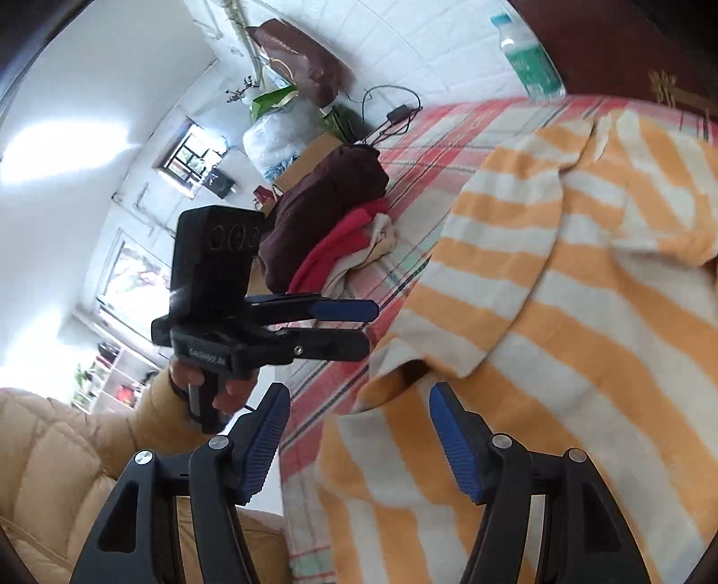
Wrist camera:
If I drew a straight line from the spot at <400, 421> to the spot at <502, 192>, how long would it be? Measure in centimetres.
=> Roughly 18.9 cm.
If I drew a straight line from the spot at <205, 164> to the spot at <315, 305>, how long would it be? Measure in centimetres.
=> Roughly 262.3 cm.
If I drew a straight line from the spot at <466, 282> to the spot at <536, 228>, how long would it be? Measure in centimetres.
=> Roughly 6.8 cm.
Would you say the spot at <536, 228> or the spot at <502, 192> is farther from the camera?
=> The spot at <502, 192>.
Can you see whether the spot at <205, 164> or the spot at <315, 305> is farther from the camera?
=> The spot at <205, 164>.
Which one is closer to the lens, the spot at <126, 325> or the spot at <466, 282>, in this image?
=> The spot at <466, 282>.
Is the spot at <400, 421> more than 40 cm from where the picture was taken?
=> No.
